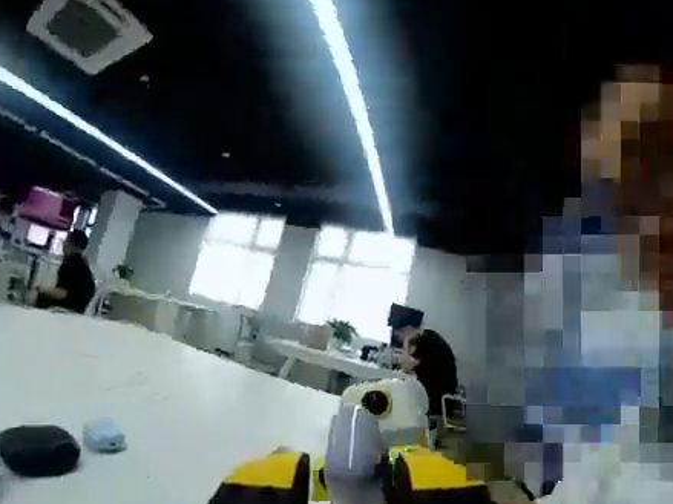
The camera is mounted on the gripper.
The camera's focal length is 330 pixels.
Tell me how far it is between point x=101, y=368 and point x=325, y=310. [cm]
431.9 centimetres.
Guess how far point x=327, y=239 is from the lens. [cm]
510.0 centimetres.
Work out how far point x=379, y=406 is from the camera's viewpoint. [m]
0.240 metres.
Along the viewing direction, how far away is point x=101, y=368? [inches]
18.7 inches.
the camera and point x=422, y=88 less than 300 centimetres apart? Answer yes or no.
Yes.
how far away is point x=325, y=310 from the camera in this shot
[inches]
186.4 inches.
